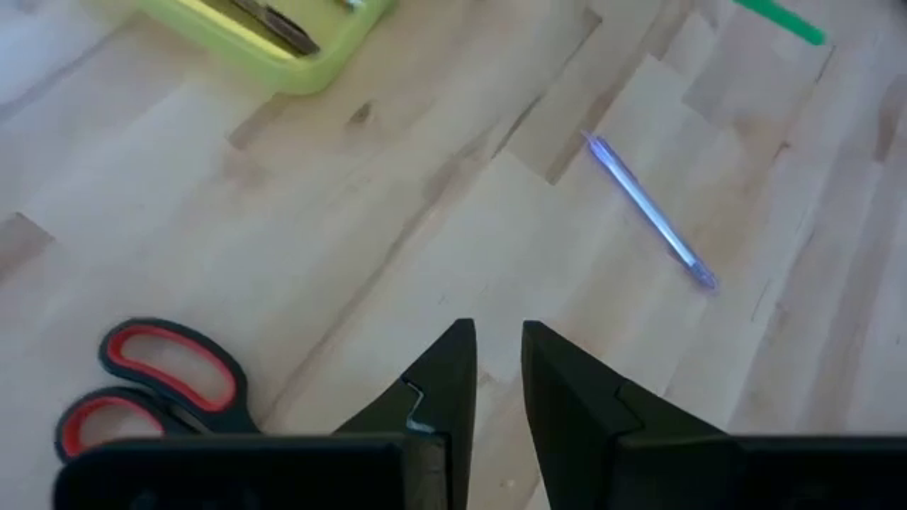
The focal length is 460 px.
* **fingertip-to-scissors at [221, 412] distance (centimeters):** 17.7
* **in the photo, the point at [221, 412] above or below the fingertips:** below
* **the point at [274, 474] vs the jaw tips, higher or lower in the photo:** lower
